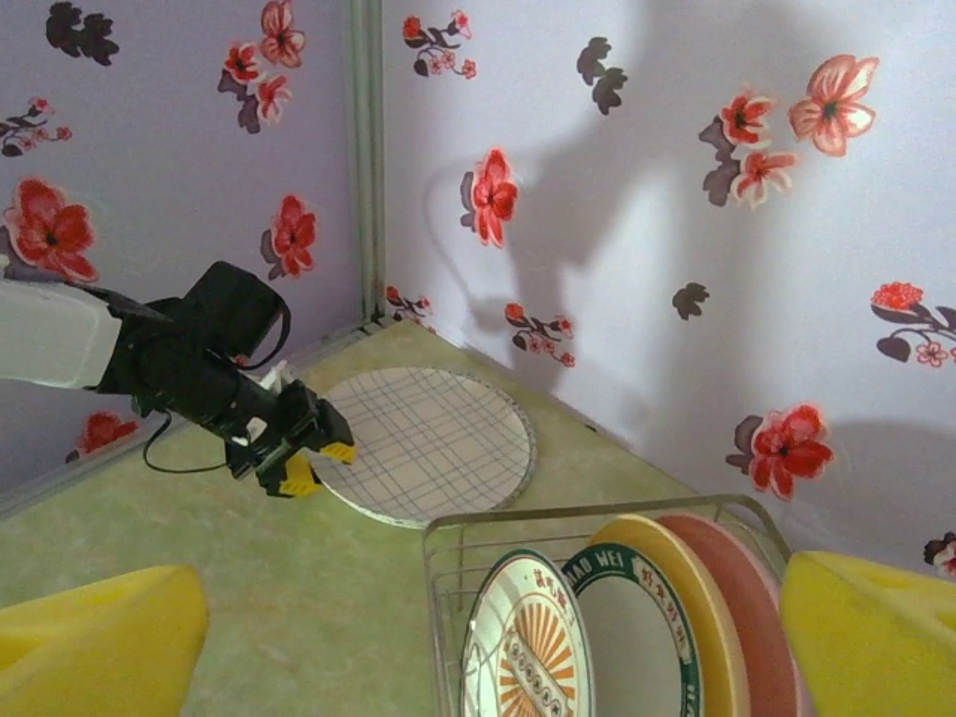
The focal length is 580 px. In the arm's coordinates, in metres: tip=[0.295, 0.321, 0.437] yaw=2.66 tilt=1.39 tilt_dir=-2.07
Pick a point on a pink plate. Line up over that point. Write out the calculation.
Pink plate: at (749, 586)
Going straight down, the gripper lands: below the image
Gap right in the image ≈ 0.174 m
Gap up in the image ≈ 0.150 m
Image right, in the arm's axes = (cos(yaw), sin(yaw)) = (cos(2.66), sin(2.66)) = (-0.886, 0.463)
Image up, in the arm's axes = (-sin(yaw), cos(yaw)) = (-0.463, -0.886)
Move = gap right × image right + gap up × image up = 0.174 × (-0.886, 0.463) + 0.150 × (-0.463, -0.886) = (-0.224, -0.052) m
Goal = tip + move = (0.295, 0.321) + (-0.224, -0.052) = (0.071, 0.269) m
Length of the move = √((-0.224)² + (-0.052)²) = 0.230 m
Lined up to begin with (within 0.02 m)? 0.230 ≥ 0.02, so no
